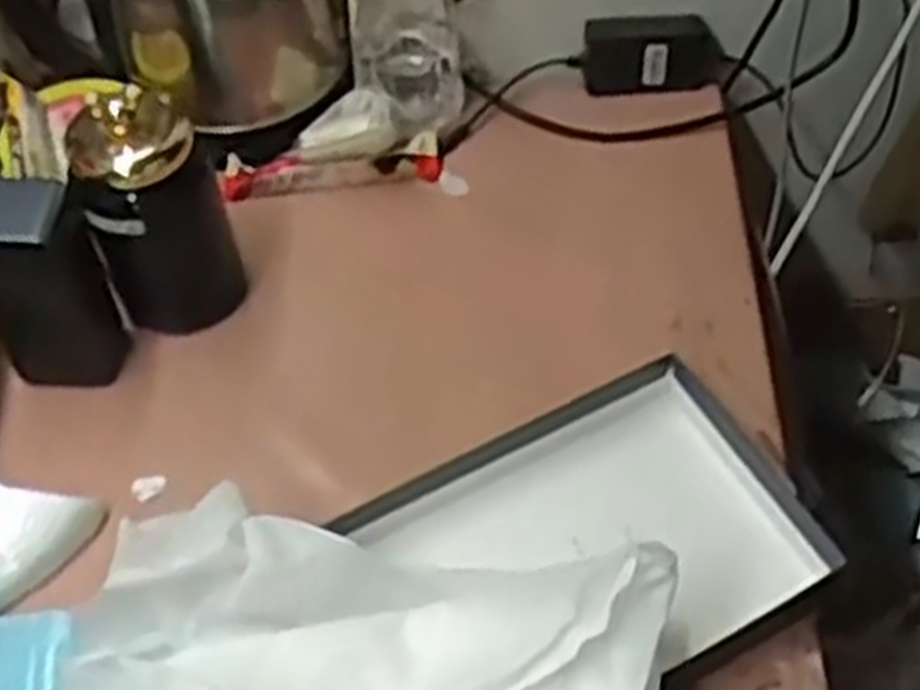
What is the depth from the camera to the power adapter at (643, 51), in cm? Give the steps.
Edge pixels: (580, 62), (724, 53)
True size parallel to the image plane ≈ 10.3 cm
Size in pixels = √((724 - 580)² + (62 - 53)²) = 144 px
Focal length ≈ 1270 px
Depth = focal length · true size / size in pixels = 1270 · 10.3 / 144 = 90.8 cm
